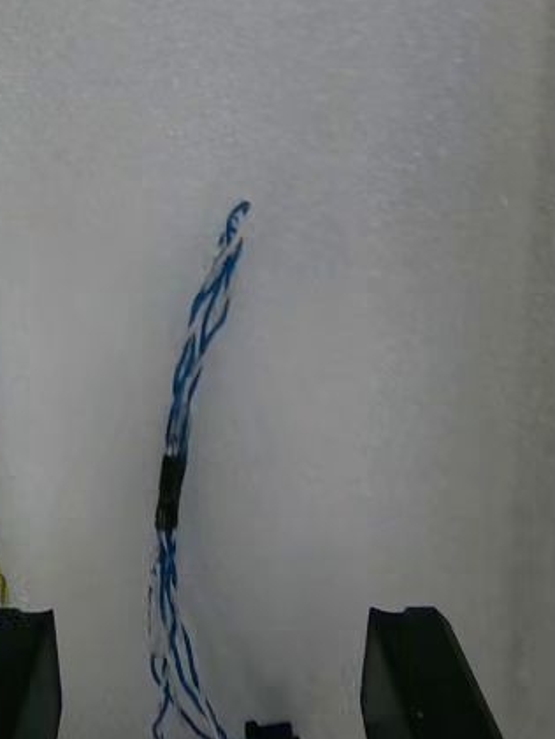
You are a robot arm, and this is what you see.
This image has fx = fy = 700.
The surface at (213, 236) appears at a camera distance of 0.150 m.
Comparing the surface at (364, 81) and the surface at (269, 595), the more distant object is the surface at (269, 595).
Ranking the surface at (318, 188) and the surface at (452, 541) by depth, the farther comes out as the surface at (452, 541).
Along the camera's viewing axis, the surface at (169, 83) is 0.141 m out.
